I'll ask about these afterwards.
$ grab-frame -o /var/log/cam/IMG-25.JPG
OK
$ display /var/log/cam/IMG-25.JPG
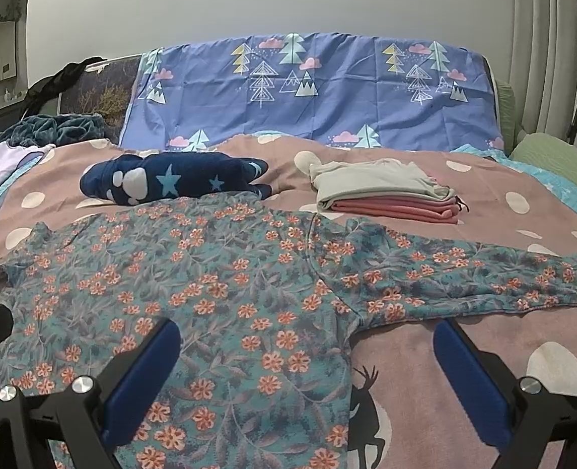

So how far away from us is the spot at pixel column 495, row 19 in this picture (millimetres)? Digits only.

958

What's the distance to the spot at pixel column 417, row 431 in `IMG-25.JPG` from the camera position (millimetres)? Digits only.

172

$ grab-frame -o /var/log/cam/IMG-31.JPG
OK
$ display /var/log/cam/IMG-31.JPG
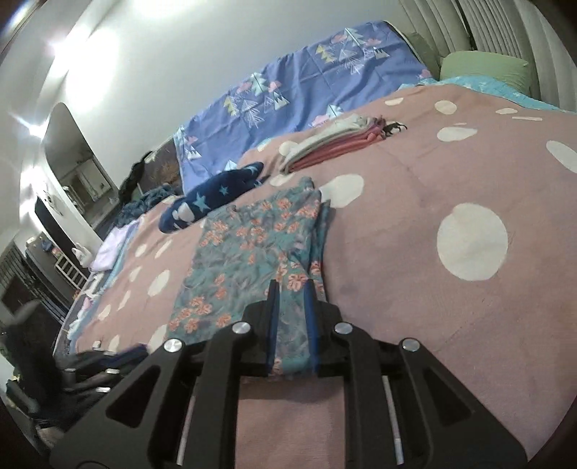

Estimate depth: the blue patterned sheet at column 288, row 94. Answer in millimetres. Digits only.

965

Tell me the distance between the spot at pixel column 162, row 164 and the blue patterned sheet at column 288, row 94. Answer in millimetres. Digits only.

934

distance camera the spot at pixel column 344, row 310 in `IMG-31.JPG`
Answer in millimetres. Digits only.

159

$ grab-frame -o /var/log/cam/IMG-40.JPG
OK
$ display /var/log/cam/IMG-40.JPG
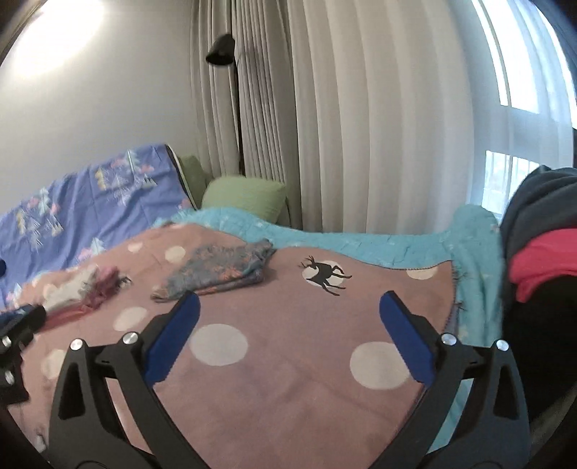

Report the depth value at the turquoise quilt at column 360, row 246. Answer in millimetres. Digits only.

409

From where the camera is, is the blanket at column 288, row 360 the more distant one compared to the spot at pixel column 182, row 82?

no

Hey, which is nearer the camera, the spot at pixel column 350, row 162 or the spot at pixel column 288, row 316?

spot at pixel column 288, row 316

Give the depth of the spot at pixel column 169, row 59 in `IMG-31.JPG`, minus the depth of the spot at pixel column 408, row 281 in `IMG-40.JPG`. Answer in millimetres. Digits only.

730

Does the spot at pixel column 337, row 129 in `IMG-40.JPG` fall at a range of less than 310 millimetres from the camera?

no

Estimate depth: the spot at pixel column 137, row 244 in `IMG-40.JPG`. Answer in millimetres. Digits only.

629

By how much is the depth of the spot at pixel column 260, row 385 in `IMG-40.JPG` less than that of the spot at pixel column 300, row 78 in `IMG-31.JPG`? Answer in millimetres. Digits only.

762

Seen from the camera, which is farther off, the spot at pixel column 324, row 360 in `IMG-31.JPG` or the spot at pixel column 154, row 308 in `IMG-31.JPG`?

spot at pixel column 154, row 308 in `IMG-31.JPG`

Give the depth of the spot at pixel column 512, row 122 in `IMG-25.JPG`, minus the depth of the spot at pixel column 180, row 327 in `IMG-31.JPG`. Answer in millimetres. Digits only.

796

